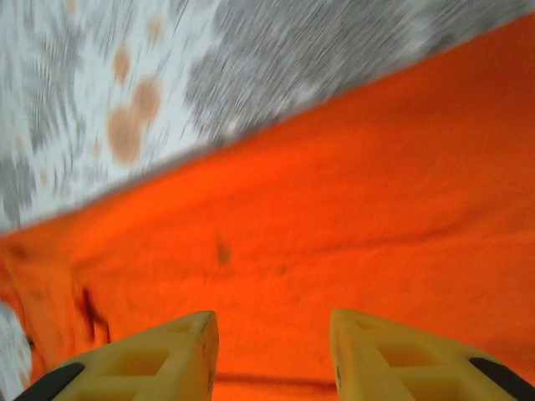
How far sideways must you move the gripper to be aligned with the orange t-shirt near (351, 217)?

About 43 millimetres right.

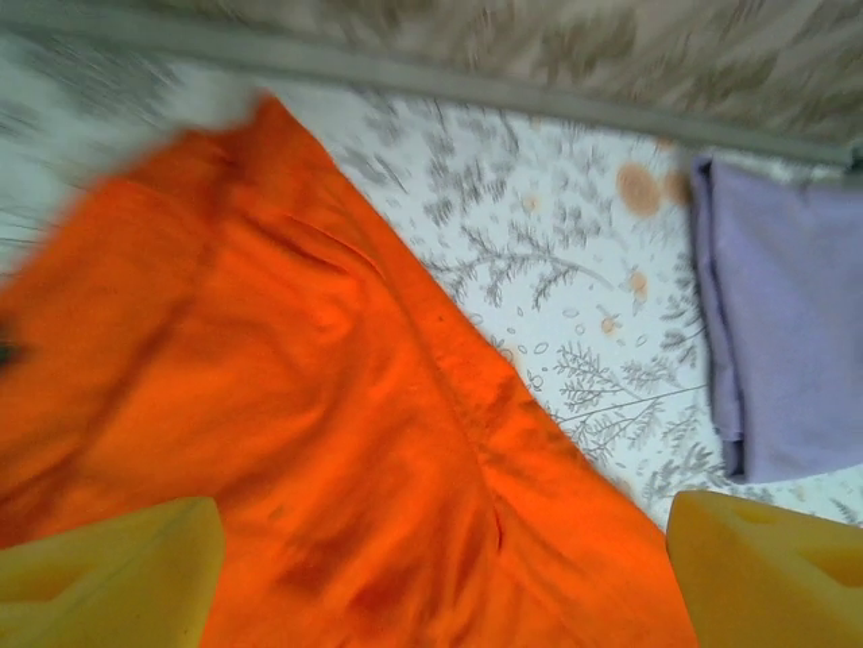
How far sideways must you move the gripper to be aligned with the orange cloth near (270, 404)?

About 71 millimetres left.

